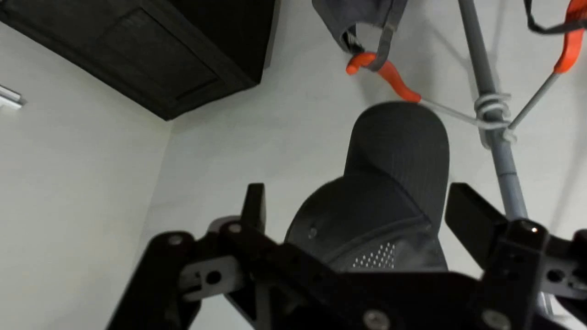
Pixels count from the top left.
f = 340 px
Seen from the camera, the spot at (x=279, y=67) lies at a depth of 1282 millimeters.
Straight-line distance, the spot at (x=279, y=67) to the spot at (x=163, y=217): 729 millimeters.
Checking the spot at (x=163, y=217) against the spot at (x=274, y=161), the one with less depth is the spot at (x=274, y=161).
With the spot at (x=364, y=218) set to zero depth, the spot at (x=26, y=118) sits at 868 millimeters.
The z-distance from the camera to the spot at (x=34, y=162) is 1120 millimeters.
From the lens, the spot at (x=115, y=221) is about 1274 millimeters away.
